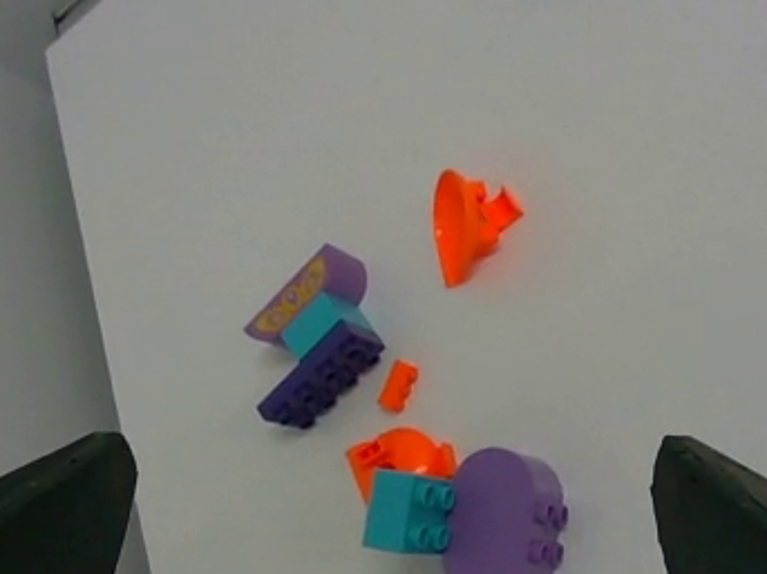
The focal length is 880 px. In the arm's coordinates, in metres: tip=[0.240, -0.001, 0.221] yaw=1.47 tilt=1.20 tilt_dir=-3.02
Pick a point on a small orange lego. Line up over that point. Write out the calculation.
Small orange lego: at (472, 222)
Spot straight below the gripper: (704, 526)
Offset right in the image ≈ -0.090 m
Offset up in the image ≈ 0.143 m
Image right, in the arm's axes = (cos(yaw), sin(yaw)) = (cos(1.47), sin(1.47)) = (0.101, 0.995)
Image up, in the arm's axes = (-sin(yaw), cos(yaw)) = (-0.995, 0.101)
Move = offset right × image right + offset up × image up = -0.090 × (0.101, 0.995) + 0.143 × (-0.995, 0.101) = (-0.151, -0.075) m
New position = tip + move = (0.240, -0.001) + (-0.151, -0.075) = (0.089, -0.076) m
Distance to move = √((-0.151)² + (-0.075)²) = 0.169 m
Lined up already (within 0.02 m)? 0.169 ≥ 0.02, so no
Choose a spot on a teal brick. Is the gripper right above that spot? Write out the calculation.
Teal brick: at (408, 508)
Spot straight below the gripper: (704, 526)
Offset right in the image ≈ -0.098 m
Offset up in the image ≈ 0.007 m
Image right, in the arm's axes = (cos(yaw), sin(yaw)) = (cos(1.47), sin(1.47)) = (0.101, 0.995)
Image up, in the arm's axes = (-sin(yaw), cos(yaw)) = (-0.995, 0.101)
Move = offset right × image right + offset up × image up = -0.098 × (0.101, 0.995) + 0.007 × (-0.995, 0.101) = (-0.017, -0.097) m
New position = tip + move = (0.240, -0.001) + (-0.017, -0.097) = (0.223, -0.098) m
Distance to move = √((-0.017)² + (-0.097)²) = 0.098 m
Lined up (within 0.02 m)? 0.098 ≥ 0.02, so no
